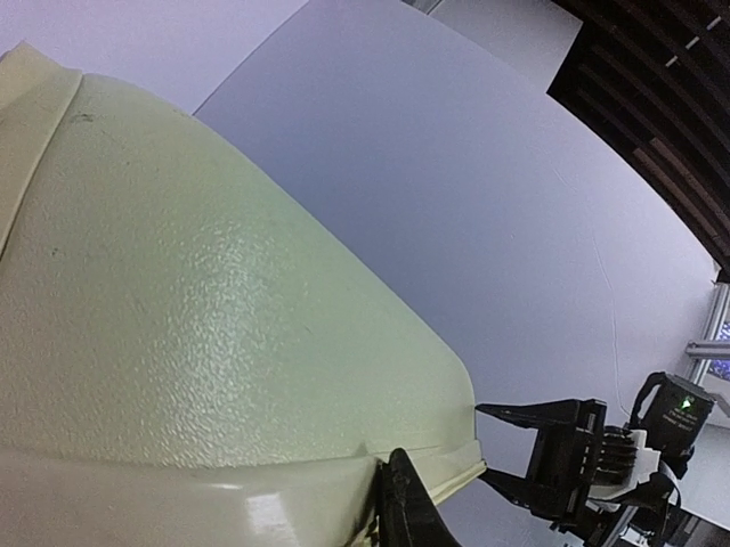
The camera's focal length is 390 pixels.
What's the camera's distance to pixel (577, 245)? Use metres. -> 0.585
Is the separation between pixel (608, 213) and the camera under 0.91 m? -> Yes
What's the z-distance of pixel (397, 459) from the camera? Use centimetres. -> 8.5
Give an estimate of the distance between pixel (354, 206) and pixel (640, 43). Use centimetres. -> 166.1
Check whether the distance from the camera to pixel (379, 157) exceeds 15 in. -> Yes
